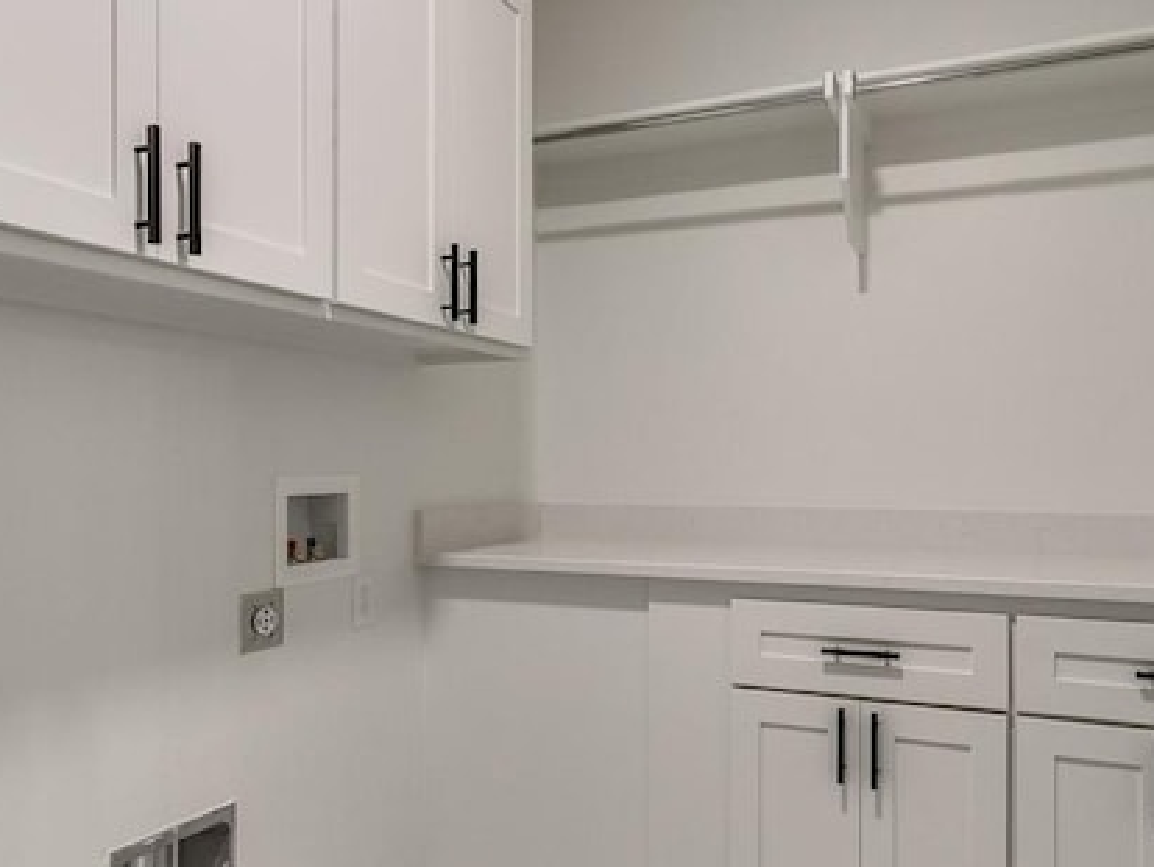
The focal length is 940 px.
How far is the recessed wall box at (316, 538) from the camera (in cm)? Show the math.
Endpoints: (316, 476), (316, 580)
Real span ≈ 22.6 cm
Span in the image = 580 − 476 = 104 px
Distance = focal length × real span / span in the image = 940 × 22.6 / 104 = 204.3 cm
